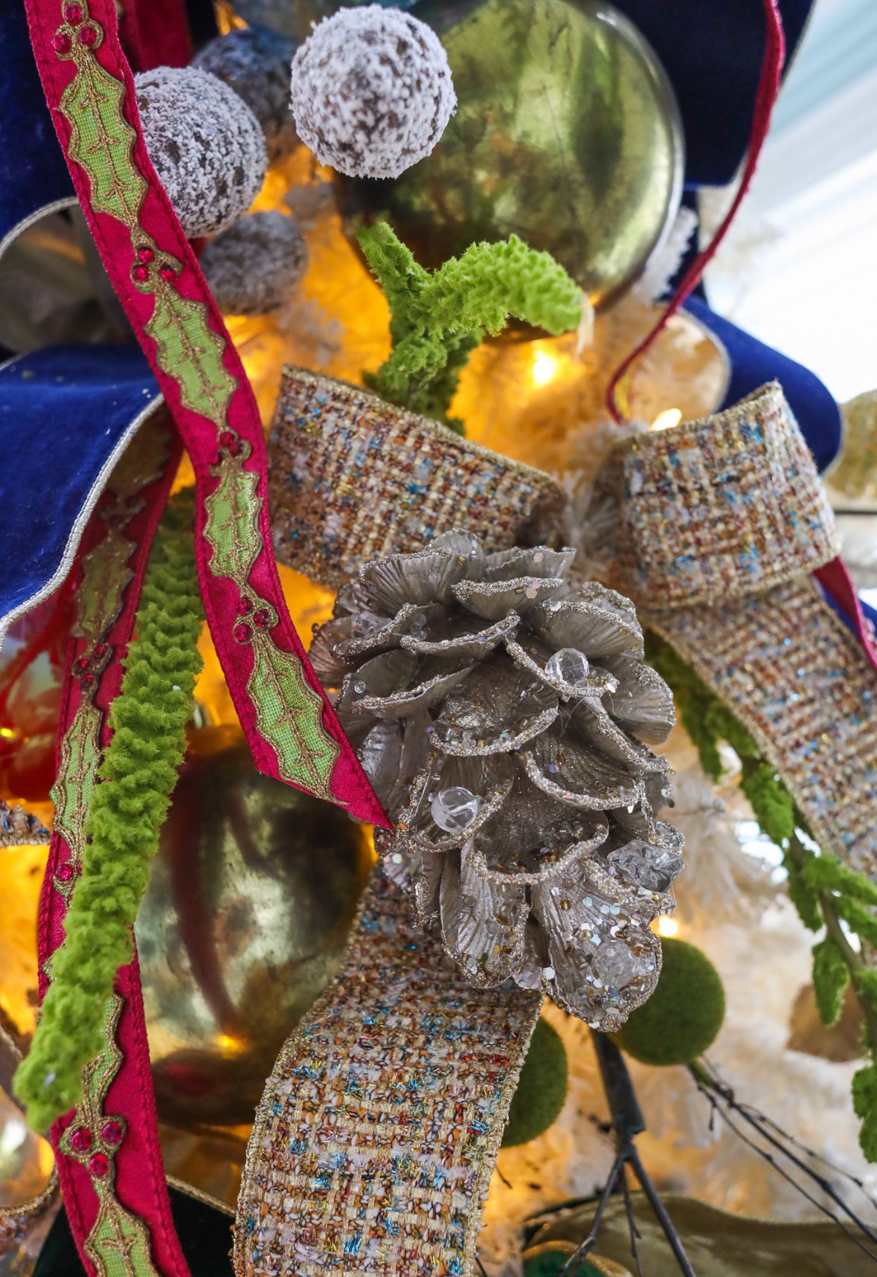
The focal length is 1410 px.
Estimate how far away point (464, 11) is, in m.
0.372
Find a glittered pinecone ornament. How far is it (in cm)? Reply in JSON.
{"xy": [513, 765], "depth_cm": 33.9}
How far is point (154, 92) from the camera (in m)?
0.364
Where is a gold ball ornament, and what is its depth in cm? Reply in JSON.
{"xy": [239, 926], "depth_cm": 38.6}
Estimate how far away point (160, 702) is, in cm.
35.7
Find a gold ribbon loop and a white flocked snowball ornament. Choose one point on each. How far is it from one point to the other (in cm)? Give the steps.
Gold ribbon loop: at (720, 507), depth ≈ 39.7 cm
White flocked snowball ornament: at (201, 146), depth ≈ 36.2 cm
Difference across the image ≈ 16.6 cm
Depth difference = 39.7 - 36.2 = 3.5 cm
Straight-line distance = sqrt(difference across the image^2 + depth difference^2) = sqrt(16.6^2 + 3.5^2) = 17.0 cm
